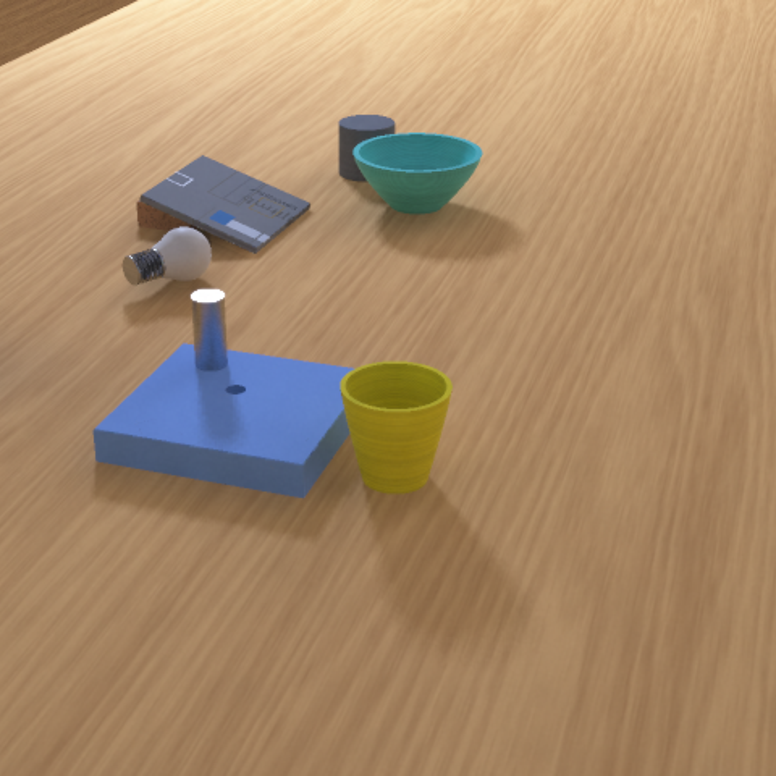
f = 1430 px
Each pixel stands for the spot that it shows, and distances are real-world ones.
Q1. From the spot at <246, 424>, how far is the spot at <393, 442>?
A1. 7 cm

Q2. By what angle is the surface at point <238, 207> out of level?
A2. 17 degrees

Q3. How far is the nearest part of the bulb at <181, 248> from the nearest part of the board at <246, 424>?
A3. 9 cm

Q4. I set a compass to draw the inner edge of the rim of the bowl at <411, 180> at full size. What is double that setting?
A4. 7 cm

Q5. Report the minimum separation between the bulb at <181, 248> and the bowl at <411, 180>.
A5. 13 cm

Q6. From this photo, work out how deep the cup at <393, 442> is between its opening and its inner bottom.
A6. 4 cm

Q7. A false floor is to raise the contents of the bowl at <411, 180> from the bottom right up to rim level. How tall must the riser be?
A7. 3 cm

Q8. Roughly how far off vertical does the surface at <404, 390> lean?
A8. 11 degrees

